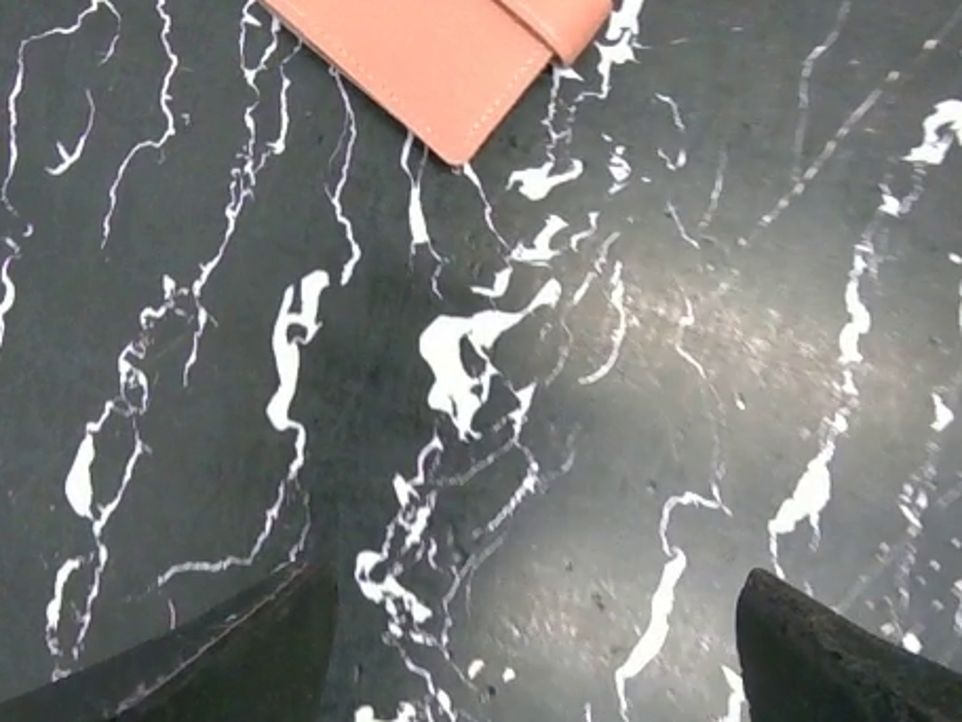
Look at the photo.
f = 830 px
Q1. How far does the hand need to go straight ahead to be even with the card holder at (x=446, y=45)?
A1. Something like 17 cm.

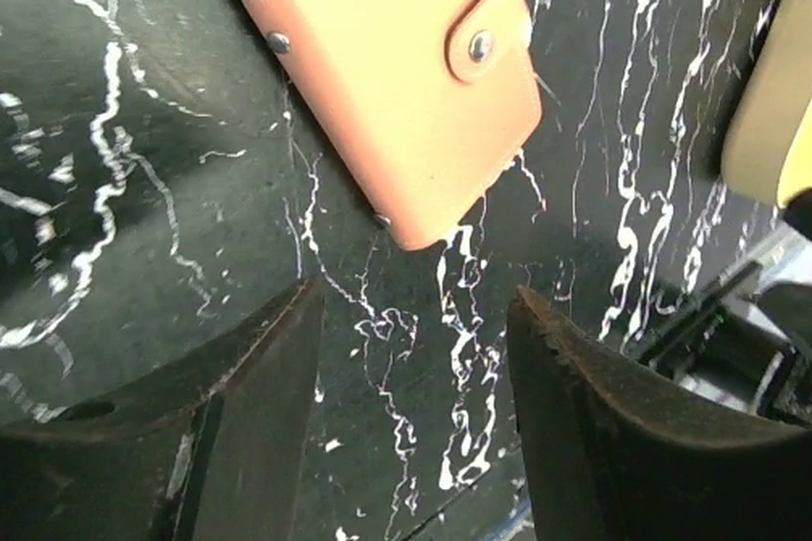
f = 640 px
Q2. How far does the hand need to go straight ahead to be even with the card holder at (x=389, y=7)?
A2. Something like 7 cm.

